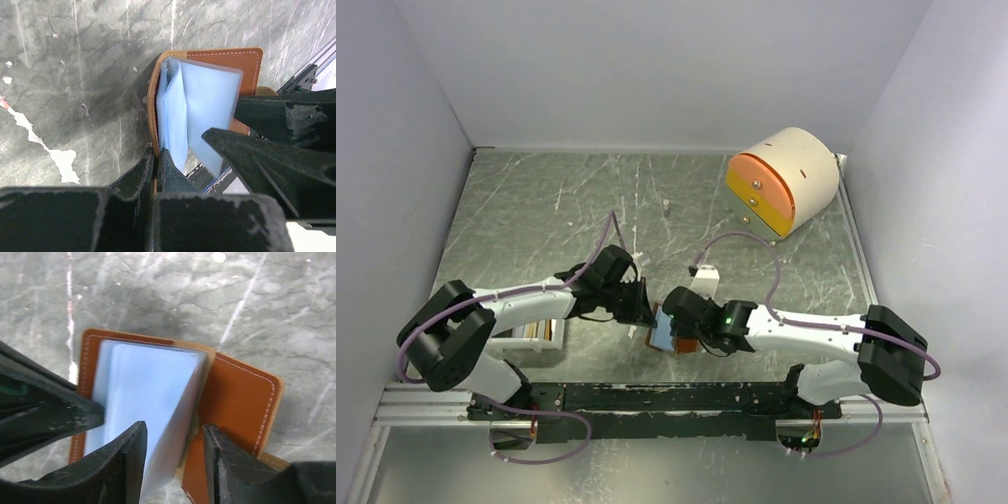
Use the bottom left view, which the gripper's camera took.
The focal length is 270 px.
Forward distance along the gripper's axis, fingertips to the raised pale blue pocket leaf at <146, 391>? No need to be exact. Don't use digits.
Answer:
Two centimetres
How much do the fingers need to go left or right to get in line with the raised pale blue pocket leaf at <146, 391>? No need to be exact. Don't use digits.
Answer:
Left: two centimetres
